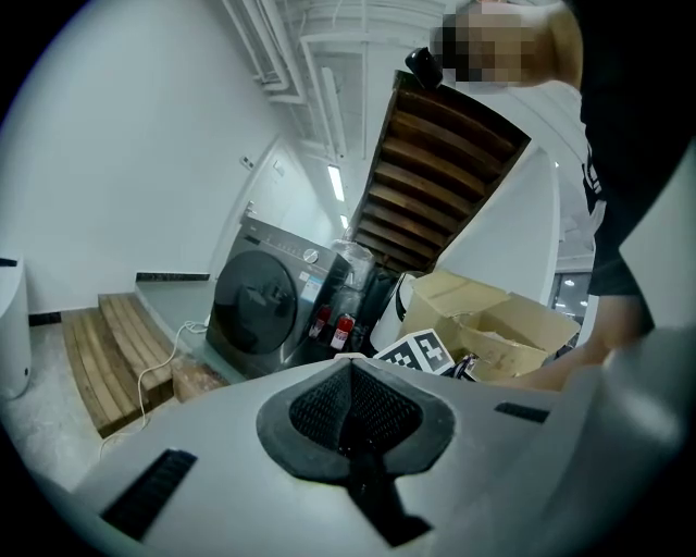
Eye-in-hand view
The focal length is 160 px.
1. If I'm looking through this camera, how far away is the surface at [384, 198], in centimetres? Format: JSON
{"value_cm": 181.6}
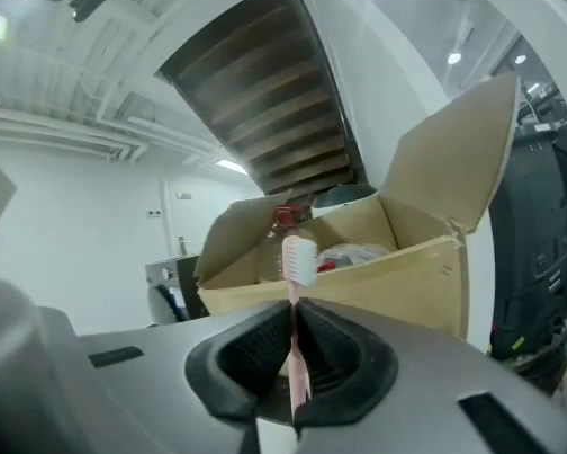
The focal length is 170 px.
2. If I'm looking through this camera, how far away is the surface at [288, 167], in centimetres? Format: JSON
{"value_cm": 200.6}
